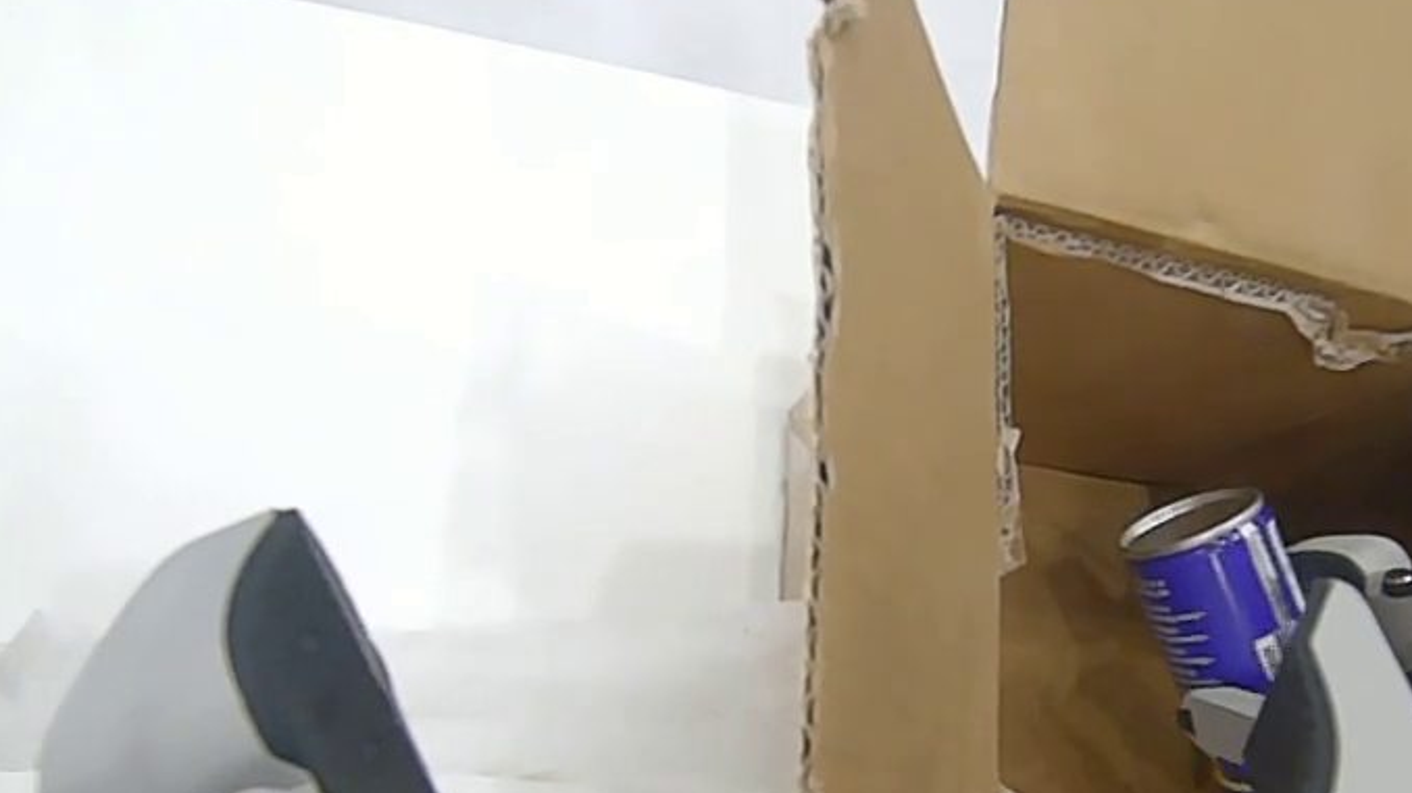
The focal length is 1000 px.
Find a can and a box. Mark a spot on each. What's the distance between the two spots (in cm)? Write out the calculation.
Can: pixel (1221, 596), depth ≈ 28.5 cm
Box: pixel (1296, 123), depth ≈ 27.8 cm
Difference in the image plane ≈ 13.6 cm
Depth difference = 28.5 - 27.8 = 0.7 cm
Distance = √(difference in the image plane² + depth difference²) = √(13.6² + 0.7²) = 13.6 cm
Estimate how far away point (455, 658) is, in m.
0.333
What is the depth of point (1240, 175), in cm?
27.1
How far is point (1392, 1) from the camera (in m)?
0.294
